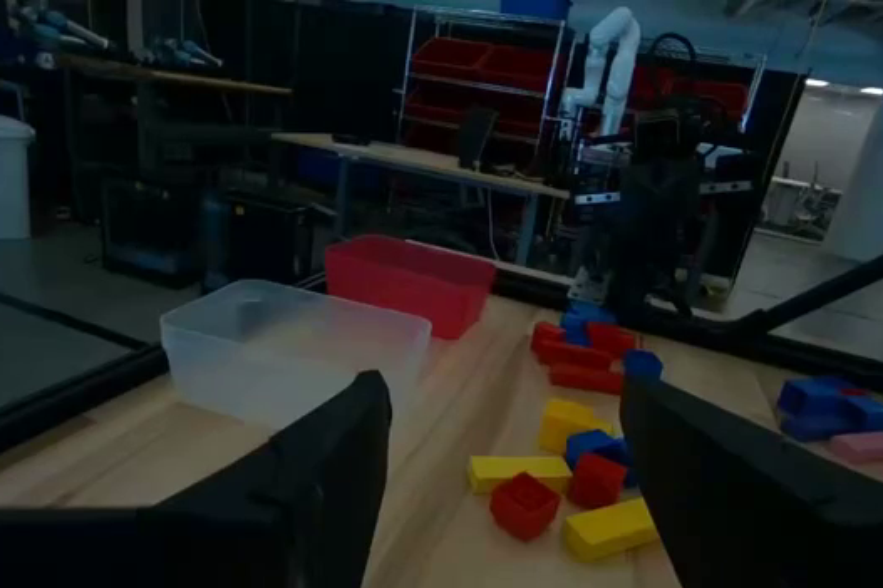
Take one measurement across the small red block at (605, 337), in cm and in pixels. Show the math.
Physical size ≈ 5.6 cm
Edges: (586, 329), (631, 348)
Size in pixels = √((631 - 586)² + (348 - 329)²) = 49 px
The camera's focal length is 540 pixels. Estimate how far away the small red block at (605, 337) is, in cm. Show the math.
Depth = focal length · physical size / size in pixels = 540 · 5.6 / 49 = 61.7 cm
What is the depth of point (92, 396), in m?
0.40
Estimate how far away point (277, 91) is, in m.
3.47
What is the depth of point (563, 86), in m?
3.08
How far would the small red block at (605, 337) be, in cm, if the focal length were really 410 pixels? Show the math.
Depth = focal length · physical size / size in pixels = 410 · 5.6 / 49 = 46.9 cm
